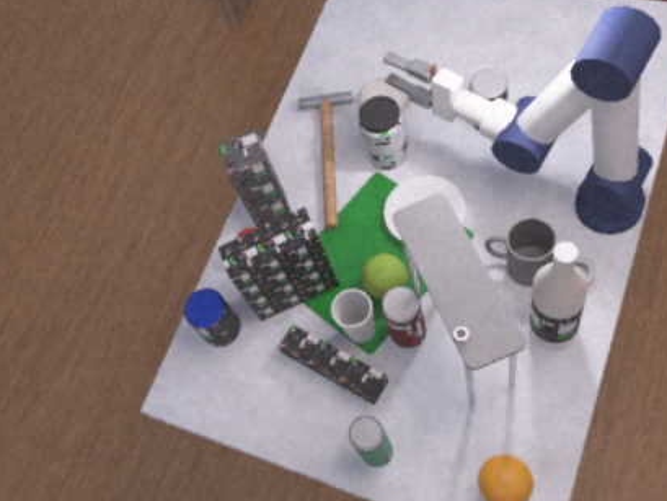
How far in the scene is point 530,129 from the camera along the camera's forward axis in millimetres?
1275

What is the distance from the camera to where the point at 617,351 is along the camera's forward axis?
2.06m

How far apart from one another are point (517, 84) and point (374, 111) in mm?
320

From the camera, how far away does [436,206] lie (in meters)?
1.22

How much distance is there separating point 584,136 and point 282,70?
1320mm

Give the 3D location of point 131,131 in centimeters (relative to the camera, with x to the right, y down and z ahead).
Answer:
(-66.4, -39.2, 264.2)

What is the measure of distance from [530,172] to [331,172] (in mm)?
392

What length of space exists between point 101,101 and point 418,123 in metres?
1.49

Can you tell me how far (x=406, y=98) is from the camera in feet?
5.33

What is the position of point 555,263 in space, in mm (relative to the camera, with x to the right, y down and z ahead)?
(300, 18, 1134)

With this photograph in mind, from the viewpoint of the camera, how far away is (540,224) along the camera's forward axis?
1.36 m

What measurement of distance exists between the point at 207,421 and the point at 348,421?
248 millimetres

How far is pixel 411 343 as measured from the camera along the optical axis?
54.38 inches

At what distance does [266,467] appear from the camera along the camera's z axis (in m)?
2.08

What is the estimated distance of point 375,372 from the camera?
4.466ft

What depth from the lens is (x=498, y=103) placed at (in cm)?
133.4

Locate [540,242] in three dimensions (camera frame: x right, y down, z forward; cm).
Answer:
(35.2, -1.4, 142.2)

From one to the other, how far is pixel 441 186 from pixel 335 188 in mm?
197
